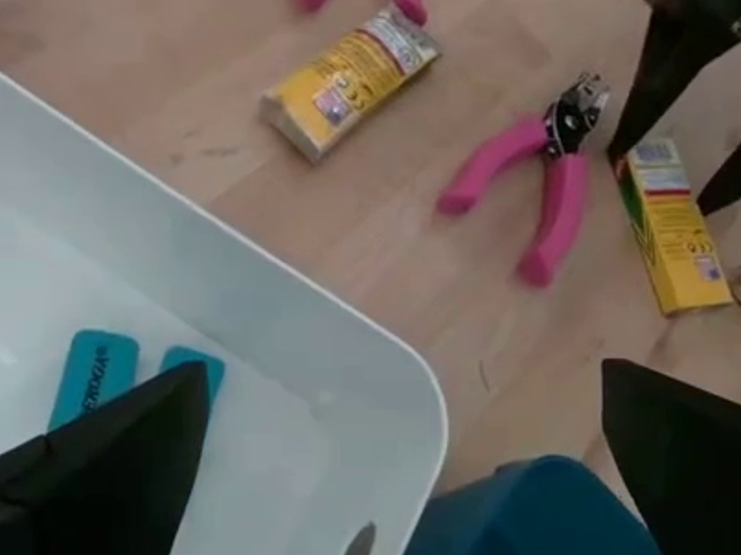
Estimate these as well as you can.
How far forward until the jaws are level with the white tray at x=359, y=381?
about 6.8 centimetres
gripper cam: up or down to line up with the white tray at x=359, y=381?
down
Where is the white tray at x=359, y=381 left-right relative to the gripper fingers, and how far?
left: 0.6 centimetres
